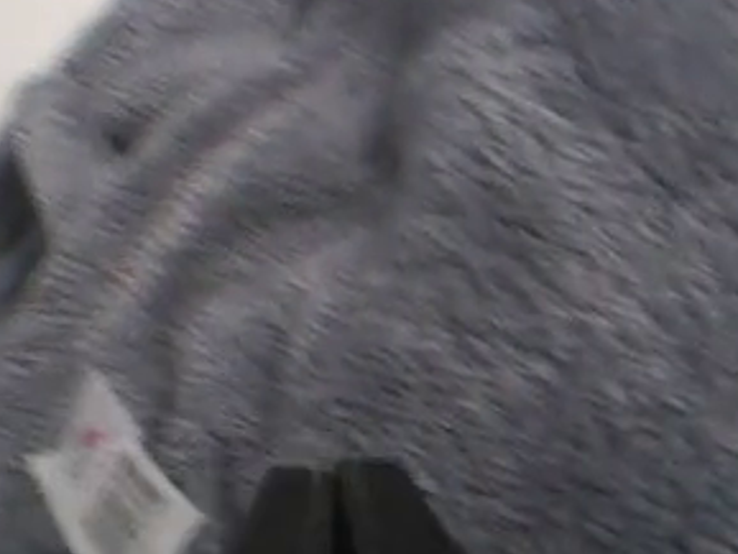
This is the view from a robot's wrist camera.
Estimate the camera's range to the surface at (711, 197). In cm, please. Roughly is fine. 20 cm
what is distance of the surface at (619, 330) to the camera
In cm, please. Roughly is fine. 20 cm
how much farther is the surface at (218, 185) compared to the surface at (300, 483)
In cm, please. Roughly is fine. 15 cm
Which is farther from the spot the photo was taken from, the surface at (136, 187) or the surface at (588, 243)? the surface at (136, 187)
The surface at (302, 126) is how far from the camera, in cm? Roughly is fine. 27 cm
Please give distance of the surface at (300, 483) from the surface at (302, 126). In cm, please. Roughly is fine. 17 cm
